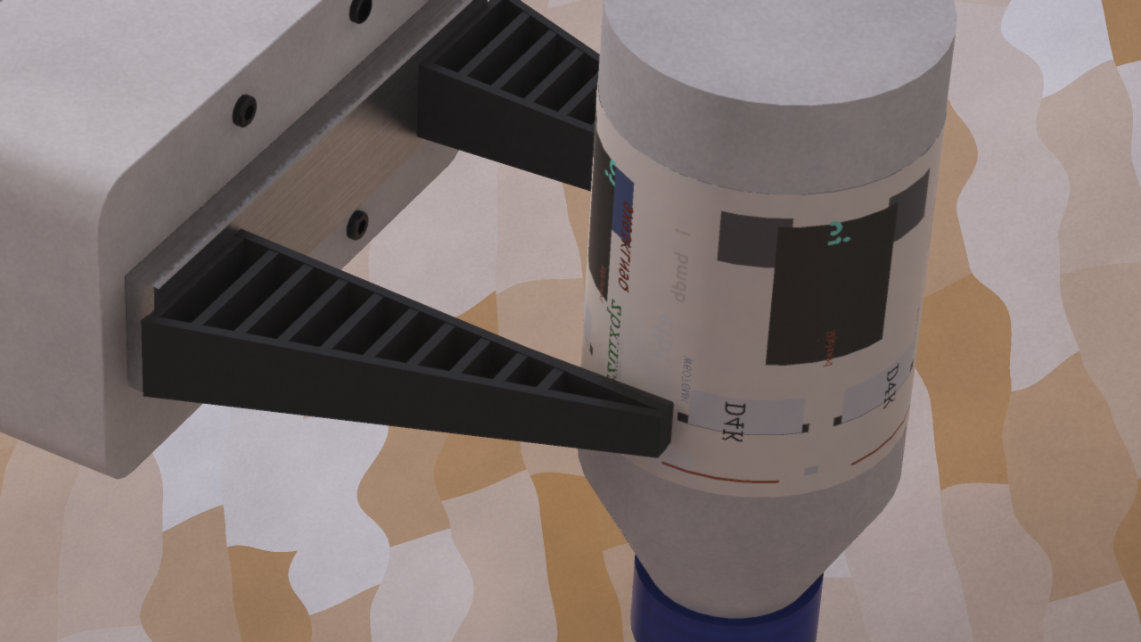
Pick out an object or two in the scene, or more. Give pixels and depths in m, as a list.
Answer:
- bottle [759, 289]: 0.561 m

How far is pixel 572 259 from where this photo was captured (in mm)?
887

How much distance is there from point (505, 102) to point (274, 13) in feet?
0.145

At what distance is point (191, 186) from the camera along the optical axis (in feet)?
1.954

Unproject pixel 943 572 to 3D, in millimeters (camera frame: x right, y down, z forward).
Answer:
(75, 50, 791)

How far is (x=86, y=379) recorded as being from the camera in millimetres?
593

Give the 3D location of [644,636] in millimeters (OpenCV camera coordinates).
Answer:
(12, 50, 625)

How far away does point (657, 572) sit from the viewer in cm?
61.0

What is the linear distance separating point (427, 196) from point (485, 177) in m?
0.014

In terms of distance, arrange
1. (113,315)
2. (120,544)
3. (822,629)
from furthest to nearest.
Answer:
(120,544)
(822,629)
(113,315)

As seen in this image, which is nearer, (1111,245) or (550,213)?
(1111,245)

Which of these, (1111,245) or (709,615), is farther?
(1111,245)

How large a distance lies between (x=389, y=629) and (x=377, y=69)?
0.224m

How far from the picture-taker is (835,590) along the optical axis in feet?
2.615

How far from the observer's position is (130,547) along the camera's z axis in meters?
0.870

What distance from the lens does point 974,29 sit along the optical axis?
0.896 metres

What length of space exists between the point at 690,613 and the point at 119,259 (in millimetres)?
106

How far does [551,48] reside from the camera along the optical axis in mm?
649
